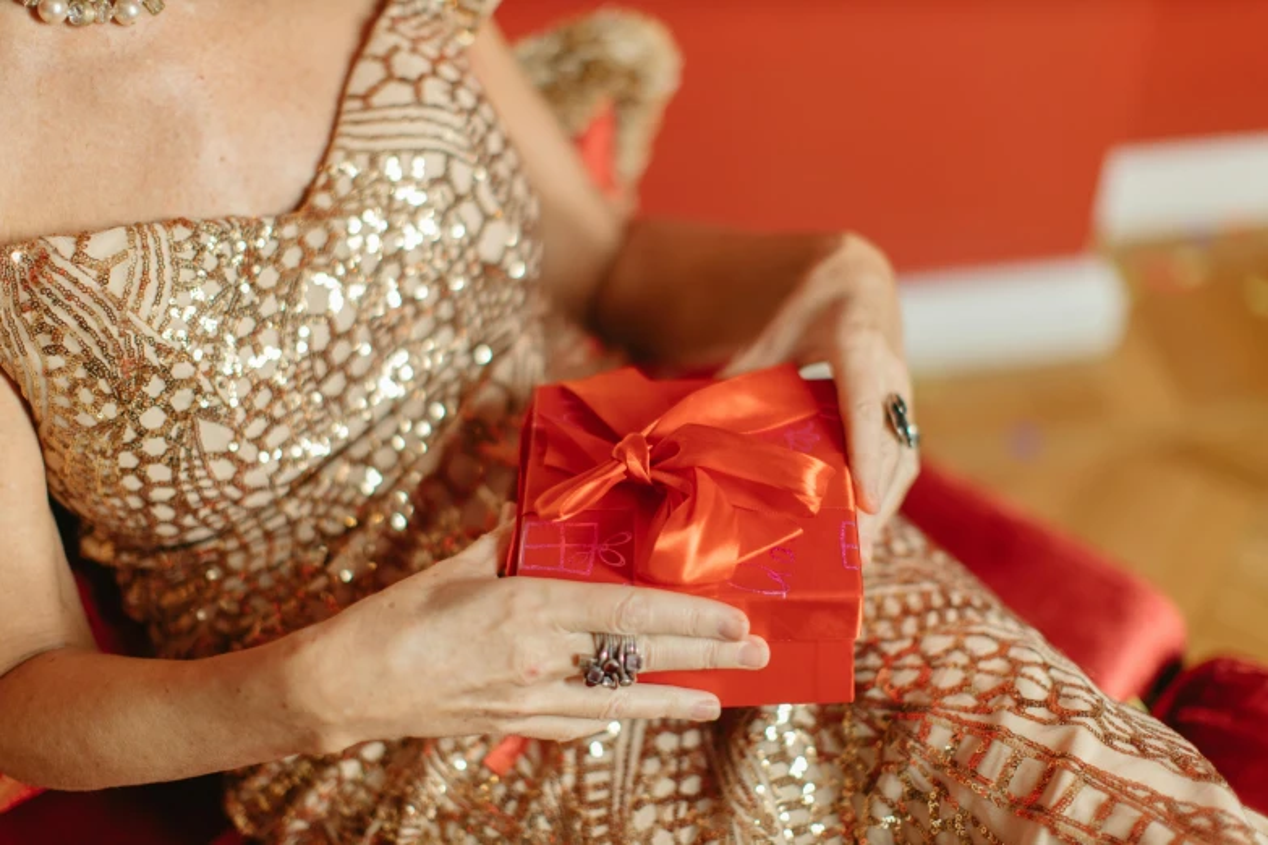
**Not the length, the width: how wide is the red gift box?
[a] 13.0 cm
[b] 21.7 cm
[c] 7.8 cm**
a

**Using depth, how far is the red satin ribbon at 690,465 from the red gift box at 705,513?
[a] 3.7 cm
[b] 2.7 cm**
b

**Say the depth of the red satin ribbon.
[a] 59.9 cm
[b] 21.0 cm
[c] 35.5 cm
[d] 101.3 cm**
a

**Let me know the depth of the red gift box.
[a] 40.5 cm
[b] 28.4 cm
[c] 58.0 cm
[d] 19.9 cm**
c

